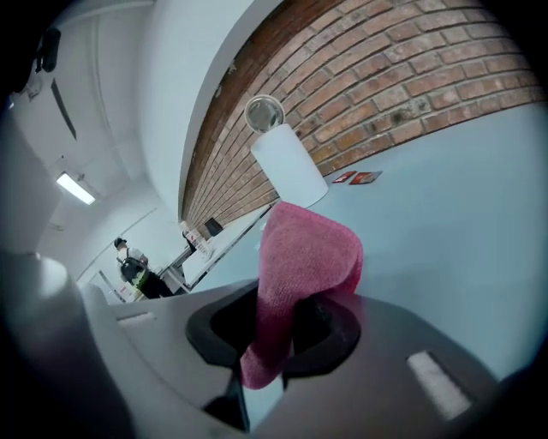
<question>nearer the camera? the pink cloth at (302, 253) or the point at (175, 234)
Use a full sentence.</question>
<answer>Of the two, the pink cloth at (302, 253) and the point at (175, 234), the one nearest the camera is the pink cloth at (302, 253).</answer>
